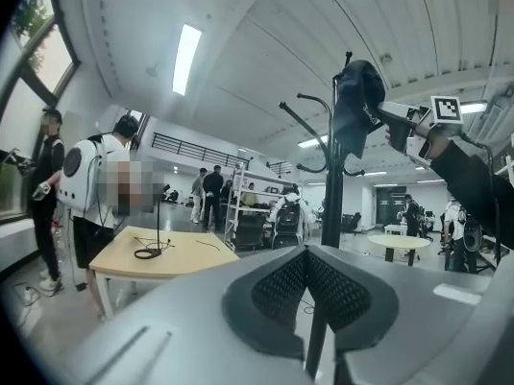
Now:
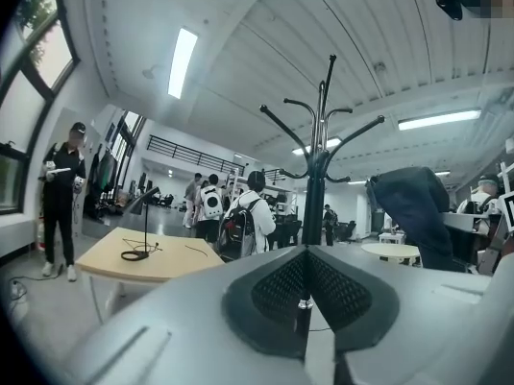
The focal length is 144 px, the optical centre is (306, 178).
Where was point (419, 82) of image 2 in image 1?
[425, 74]
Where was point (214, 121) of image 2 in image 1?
[219, 116]
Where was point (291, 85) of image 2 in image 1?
[297, 78]
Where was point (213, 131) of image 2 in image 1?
[218, 126]
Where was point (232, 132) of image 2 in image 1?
[237, 127]
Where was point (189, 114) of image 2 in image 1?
[194, 110]
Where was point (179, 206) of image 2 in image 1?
[185, 202]
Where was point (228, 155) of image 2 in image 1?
[232, 149]
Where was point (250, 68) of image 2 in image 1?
[254, 62]
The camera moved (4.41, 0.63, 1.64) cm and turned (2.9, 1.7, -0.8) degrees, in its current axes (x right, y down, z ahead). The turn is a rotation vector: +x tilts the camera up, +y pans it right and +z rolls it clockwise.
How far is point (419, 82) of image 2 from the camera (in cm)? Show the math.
Same point in image 1: (425, 74)
Lens distortion: too large to triangulate
Depth: about 136.8 cm
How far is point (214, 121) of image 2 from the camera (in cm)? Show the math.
Same point in image 1: (219, 116)
Lens distortion: too large to triangulate
Depth: about 259.6 cm
